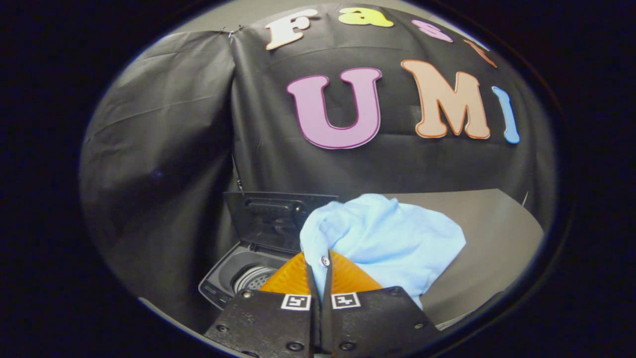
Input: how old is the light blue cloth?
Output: Can't tell its age from a photo.
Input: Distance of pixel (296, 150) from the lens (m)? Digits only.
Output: 0.561
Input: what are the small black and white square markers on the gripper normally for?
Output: They're normally used so a camera can track the position of the parts they're stuck on.
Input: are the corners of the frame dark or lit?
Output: They're black, since the fisheye view only fills a rounded area in the middle.
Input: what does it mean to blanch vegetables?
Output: Boil them briefly, then cool them in ice water.
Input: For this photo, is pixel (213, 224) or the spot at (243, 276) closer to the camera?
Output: spot at (243, 276)
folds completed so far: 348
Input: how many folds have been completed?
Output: 348 folds
